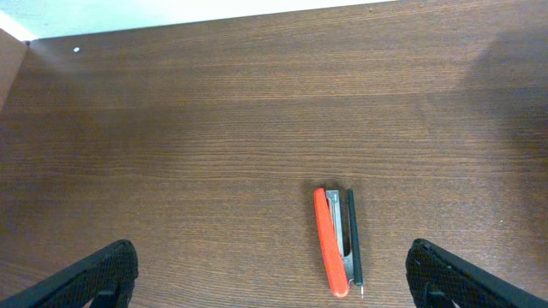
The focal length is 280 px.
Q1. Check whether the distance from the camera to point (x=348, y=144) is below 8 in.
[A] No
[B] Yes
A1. [A] No

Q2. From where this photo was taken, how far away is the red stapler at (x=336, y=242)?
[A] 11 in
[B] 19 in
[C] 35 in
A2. [A] 11 in

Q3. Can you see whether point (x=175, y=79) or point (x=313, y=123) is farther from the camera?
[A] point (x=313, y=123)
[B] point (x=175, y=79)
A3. [B] point (x=175, y=79)

